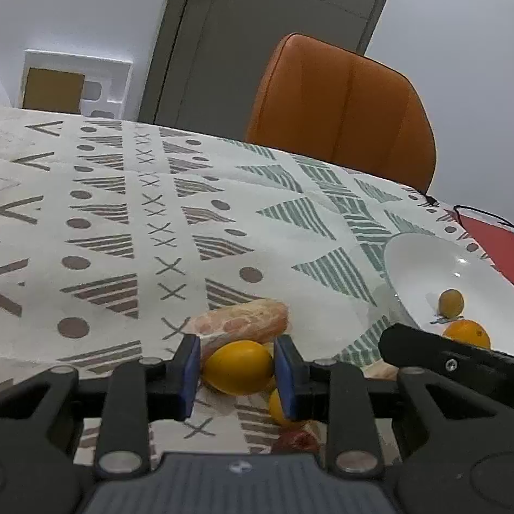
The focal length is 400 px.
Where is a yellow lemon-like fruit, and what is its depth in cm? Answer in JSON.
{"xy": [238, 366], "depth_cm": 13.9}
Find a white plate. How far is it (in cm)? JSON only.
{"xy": [509, 287], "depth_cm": 34.9}
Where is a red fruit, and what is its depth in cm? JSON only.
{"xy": [297, 440], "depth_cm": 17.7}
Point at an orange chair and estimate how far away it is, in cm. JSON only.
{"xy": [343, 109], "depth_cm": 78.7}
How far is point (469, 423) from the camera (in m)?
0.063
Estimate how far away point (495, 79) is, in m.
0.943
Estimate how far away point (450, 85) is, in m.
1.129
